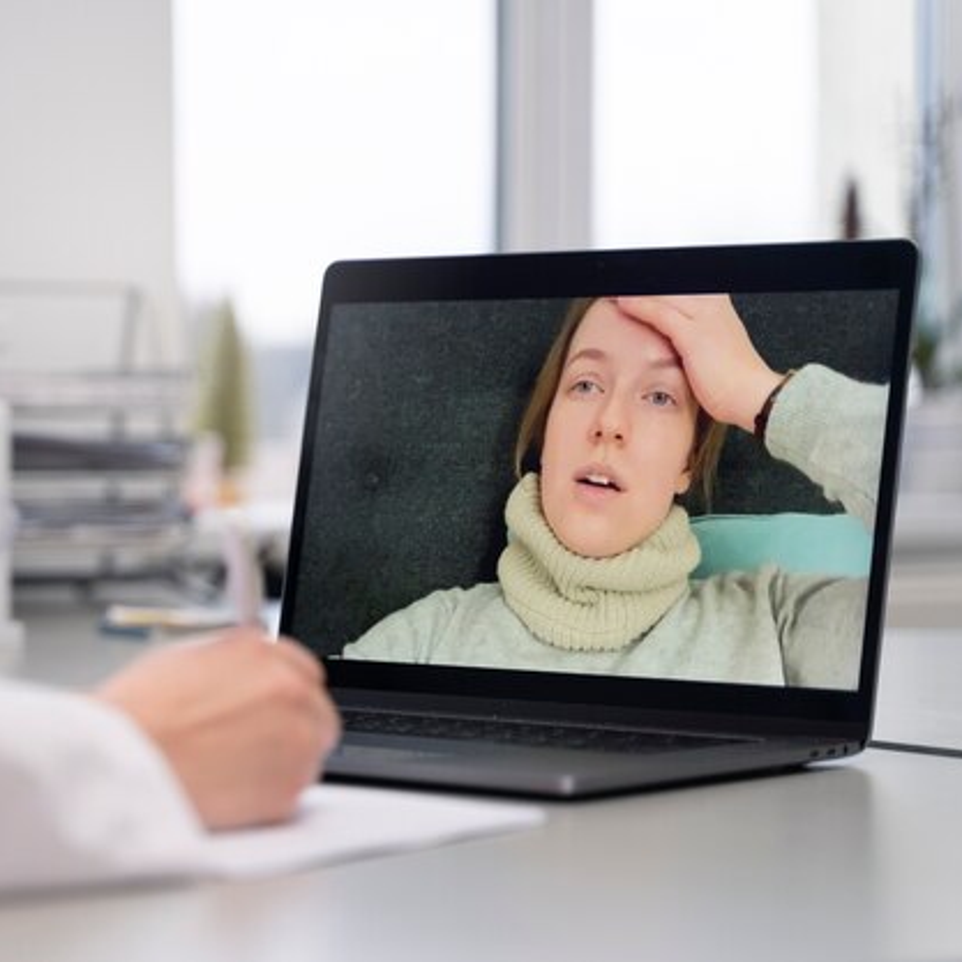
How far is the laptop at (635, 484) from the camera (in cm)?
104.8
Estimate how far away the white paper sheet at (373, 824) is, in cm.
77.0
